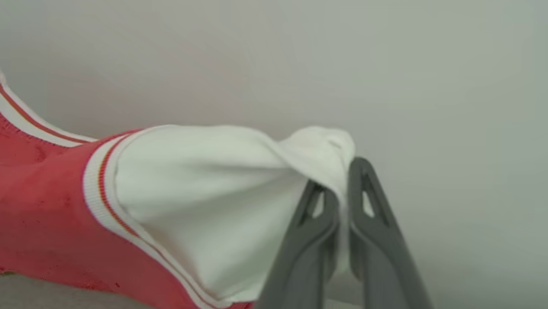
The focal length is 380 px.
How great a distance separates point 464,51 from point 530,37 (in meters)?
0.041

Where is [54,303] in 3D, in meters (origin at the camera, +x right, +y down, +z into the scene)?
(-0.153, 0.105, 0.288)

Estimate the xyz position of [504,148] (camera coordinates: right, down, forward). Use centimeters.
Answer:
(17.3, -0.4, 25.7)

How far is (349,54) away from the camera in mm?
255

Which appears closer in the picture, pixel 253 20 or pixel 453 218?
pixel 253 20

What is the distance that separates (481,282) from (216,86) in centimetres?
31.7

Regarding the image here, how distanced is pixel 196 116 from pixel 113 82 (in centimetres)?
7.6

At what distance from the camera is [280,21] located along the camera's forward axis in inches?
10.10

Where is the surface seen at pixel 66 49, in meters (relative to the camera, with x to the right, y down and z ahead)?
(-0.169, -0.087, 0.333)

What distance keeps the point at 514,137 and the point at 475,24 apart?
0.093 meters

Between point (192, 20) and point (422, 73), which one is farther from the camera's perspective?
point (192, 20)

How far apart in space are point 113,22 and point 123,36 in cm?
1.2

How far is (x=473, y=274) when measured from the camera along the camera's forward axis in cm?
34.6

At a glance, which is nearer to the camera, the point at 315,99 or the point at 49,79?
the point at 315,99

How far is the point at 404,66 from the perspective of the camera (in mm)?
246

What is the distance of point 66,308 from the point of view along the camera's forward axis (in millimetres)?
284

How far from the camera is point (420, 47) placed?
0.235 meters

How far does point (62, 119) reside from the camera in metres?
0.389

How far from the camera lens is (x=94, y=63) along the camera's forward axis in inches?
13.08

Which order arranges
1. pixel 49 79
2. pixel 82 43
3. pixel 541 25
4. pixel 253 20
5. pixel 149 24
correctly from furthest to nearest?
pixel 49 79 > pixel 82 43 > pixel 149 24 > pixel 253 20 > pixel 541 25

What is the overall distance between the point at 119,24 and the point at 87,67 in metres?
0.060

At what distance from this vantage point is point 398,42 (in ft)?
0.782

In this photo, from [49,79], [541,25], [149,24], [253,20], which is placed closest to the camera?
[541,25]
